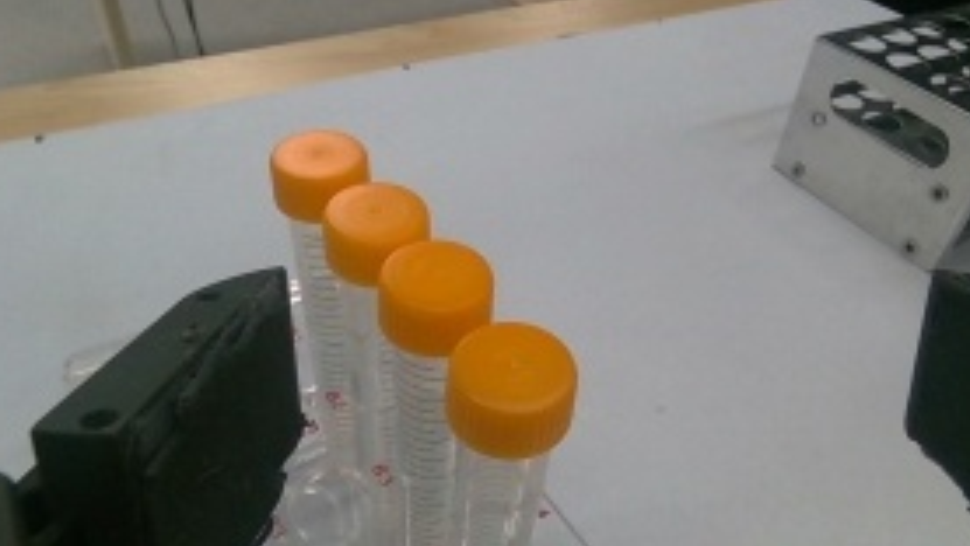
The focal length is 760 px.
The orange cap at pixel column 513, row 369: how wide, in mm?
20 mm
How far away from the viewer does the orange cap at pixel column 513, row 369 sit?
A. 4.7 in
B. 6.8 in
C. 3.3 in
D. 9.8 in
A
